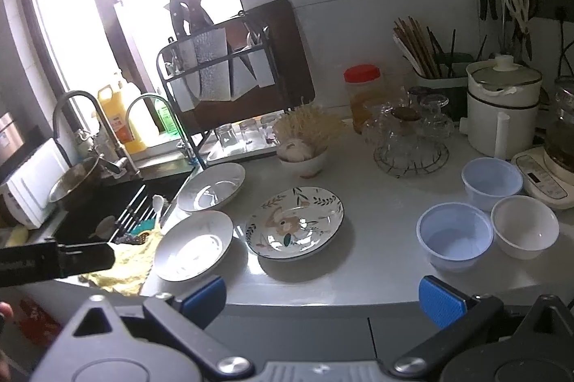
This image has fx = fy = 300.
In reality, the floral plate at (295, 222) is 18.6 cm wide.
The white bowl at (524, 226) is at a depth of 43.0 cm.
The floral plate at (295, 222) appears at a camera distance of 56.3 cm.
